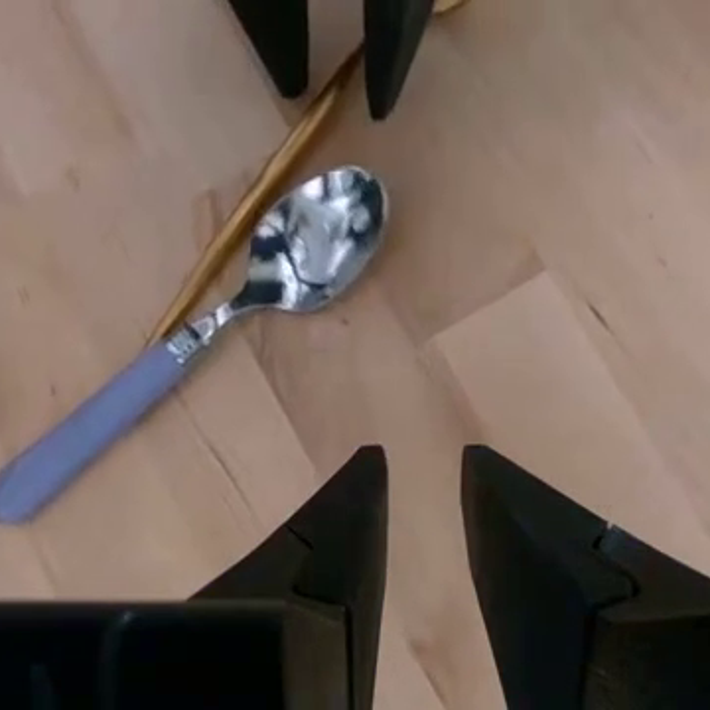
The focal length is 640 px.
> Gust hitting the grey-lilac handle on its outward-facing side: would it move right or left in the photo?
right
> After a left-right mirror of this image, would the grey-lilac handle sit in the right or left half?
right
